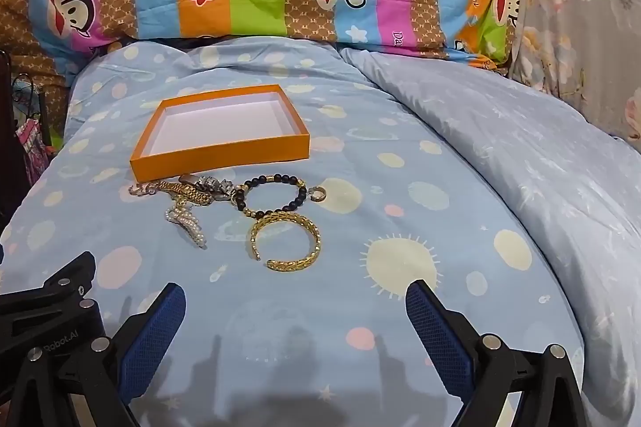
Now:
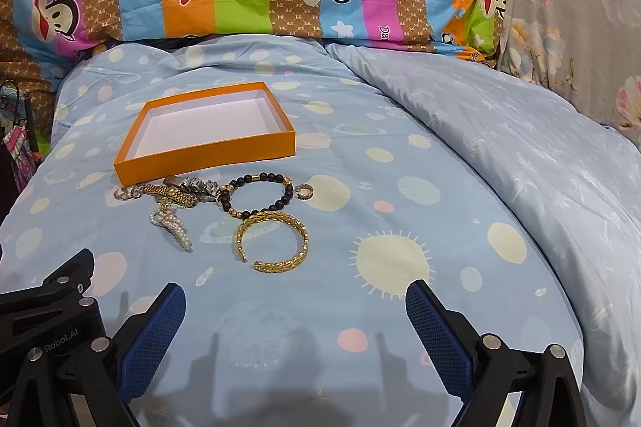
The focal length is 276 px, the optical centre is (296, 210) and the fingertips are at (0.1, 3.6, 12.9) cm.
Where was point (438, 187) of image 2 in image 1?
[447, 192]
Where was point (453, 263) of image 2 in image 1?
[459, 267]
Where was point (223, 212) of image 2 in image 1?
[237, 211]
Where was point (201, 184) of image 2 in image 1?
[216, 183]
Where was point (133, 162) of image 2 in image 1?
[148, 159]
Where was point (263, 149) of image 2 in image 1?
[278, 150]
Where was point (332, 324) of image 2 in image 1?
[340, 323]
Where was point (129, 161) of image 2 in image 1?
[144, 158]
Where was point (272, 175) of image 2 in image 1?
[286, 177]
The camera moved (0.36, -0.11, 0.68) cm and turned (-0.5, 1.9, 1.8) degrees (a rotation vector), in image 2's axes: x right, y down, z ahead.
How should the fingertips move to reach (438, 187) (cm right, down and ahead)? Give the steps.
Same point in image 1: (447, 192)
Lens distortion: too large to triangulate
Depth by eye ≈ 28.0 cm
Right of the camera ≈ 16.0 cm
Down from the camera ≈ -2.6 cm
Offset = (right, down, depth) − fingertips = (16.0, -2.6, 28.0) − (0.1, 3.6, 12.9) = (15.9, -6.2, 15.1) cm
Between the fingers? no
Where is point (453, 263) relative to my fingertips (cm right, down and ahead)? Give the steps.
Same point in image 1: (459, 267)
Lens distortion: too large to triangulate
Depth by eye ≈ 20.5 cm
Right of the camera ≈ 13.4 cm
Down from the camera ≈ 4.5 cm
Offset = (right, down, depth) − fingertips = (13.4, 4.5, 20.5) − (0.1, 3.6, 12.9) = (13.3, 0.9, 7.6) cm
Between the fingers? no
